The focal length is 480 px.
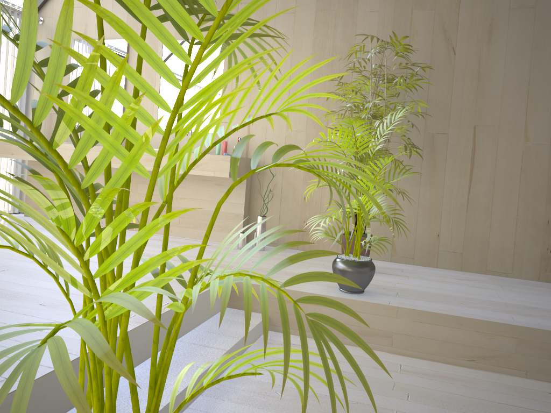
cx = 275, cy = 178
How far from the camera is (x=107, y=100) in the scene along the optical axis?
1.83ft

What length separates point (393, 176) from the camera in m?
2.94

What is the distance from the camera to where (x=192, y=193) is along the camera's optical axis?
4350 millimetres

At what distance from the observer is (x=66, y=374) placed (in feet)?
1.45

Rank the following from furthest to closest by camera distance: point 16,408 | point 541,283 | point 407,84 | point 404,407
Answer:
point 541,283
point 407,84
point 404,407
point 16,408

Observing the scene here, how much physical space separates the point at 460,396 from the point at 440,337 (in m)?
0.41

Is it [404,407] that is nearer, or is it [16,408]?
[16,408]

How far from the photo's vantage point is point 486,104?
3.74m

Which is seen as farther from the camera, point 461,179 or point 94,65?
point 461,179

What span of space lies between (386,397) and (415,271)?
64.9 inches

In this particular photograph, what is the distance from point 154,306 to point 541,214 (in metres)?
2.95

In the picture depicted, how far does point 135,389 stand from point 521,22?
3.93 metres

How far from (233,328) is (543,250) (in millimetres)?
2513

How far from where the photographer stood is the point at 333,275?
25.4 inches

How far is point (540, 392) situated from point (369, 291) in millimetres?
999

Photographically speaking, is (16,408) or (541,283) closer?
(16,408)

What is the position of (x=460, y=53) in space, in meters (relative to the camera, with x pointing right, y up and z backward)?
(1.47, 0.99, -3.80)

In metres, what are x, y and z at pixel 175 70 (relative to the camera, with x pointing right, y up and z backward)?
(-0.96, 1.03, -4.56)

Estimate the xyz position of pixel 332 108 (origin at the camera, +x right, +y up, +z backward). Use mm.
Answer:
(494, 600, -4103)

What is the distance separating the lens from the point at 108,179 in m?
0.69

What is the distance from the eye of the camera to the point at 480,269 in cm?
375

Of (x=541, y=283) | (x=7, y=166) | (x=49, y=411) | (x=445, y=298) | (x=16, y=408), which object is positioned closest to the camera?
(x=16, y=408)

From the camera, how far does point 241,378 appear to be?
2.18m
